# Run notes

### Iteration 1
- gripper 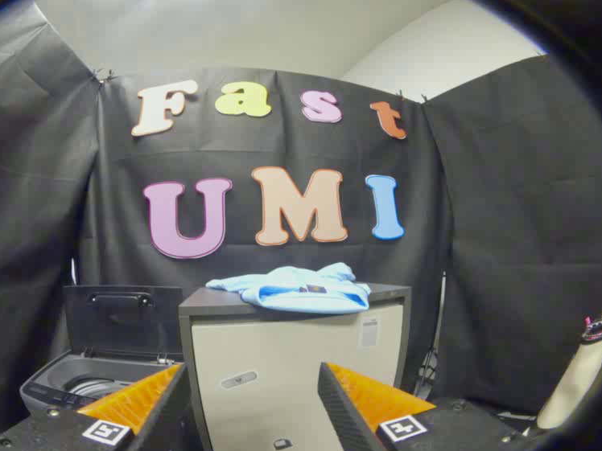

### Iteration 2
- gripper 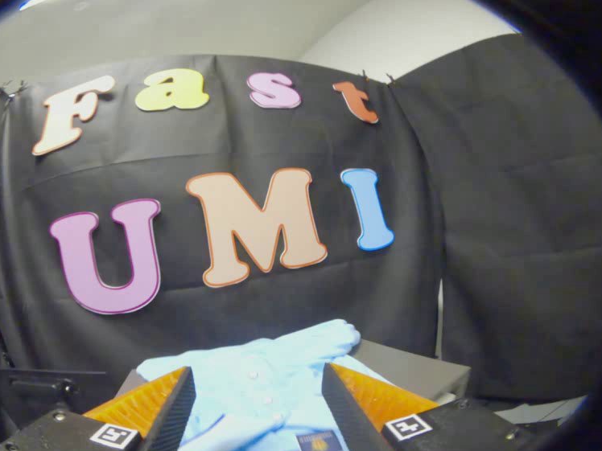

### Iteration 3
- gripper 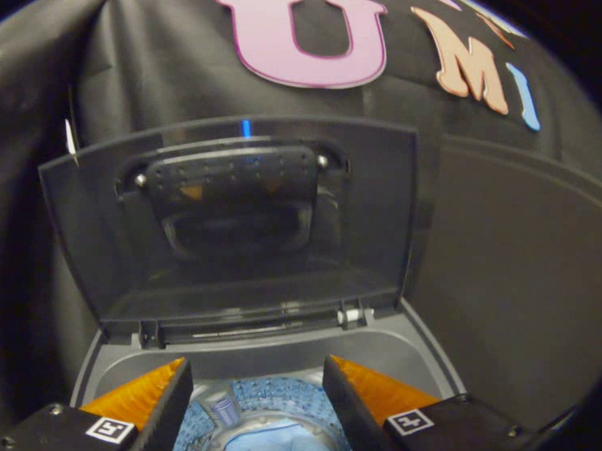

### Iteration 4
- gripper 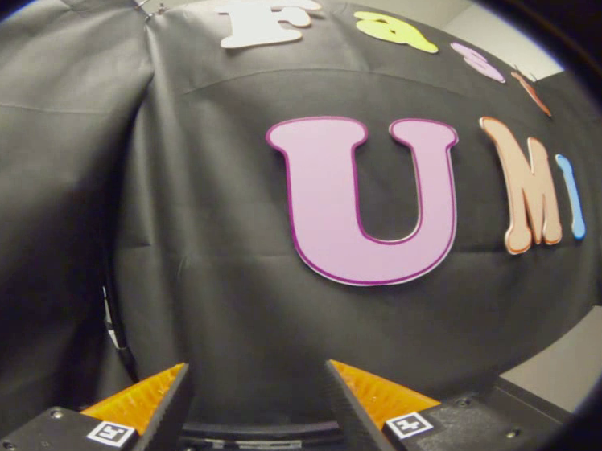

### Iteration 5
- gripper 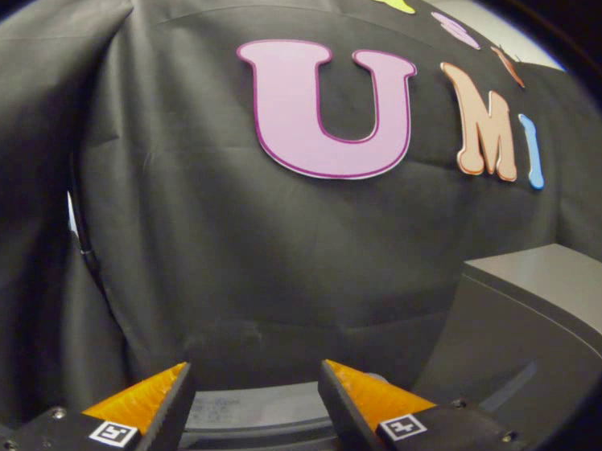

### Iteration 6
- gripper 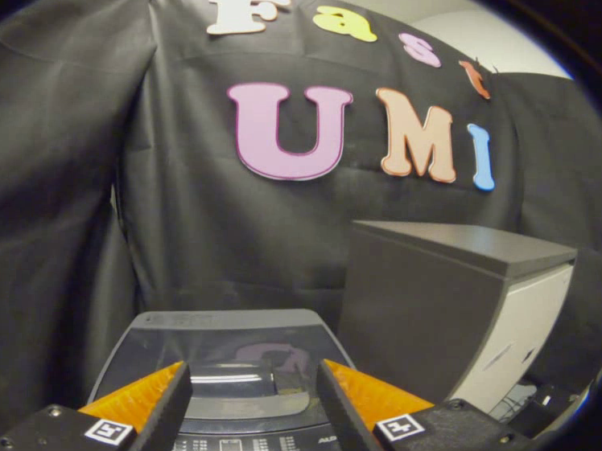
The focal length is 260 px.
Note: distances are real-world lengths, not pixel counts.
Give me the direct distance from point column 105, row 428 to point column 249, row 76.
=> ~666 mm
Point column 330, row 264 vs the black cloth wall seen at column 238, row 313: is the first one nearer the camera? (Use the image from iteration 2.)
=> no
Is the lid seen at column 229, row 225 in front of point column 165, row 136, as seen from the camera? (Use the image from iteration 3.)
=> no
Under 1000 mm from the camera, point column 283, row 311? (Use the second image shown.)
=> yes
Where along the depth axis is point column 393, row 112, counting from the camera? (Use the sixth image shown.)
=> ~612 mm
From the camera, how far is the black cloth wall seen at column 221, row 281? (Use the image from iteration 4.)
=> ~359 mm
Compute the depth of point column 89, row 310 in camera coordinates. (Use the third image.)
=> ~183 mm
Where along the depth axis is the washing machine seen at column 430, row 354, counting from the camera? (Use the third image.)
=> ~203 mm
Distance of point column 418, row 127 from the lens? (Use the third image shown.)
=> ~465 mm
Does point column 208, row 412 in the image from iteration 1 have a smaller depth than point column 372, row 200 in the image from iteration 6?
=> yes
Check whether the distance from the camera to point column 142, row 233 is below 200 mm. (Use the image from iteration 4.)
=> no
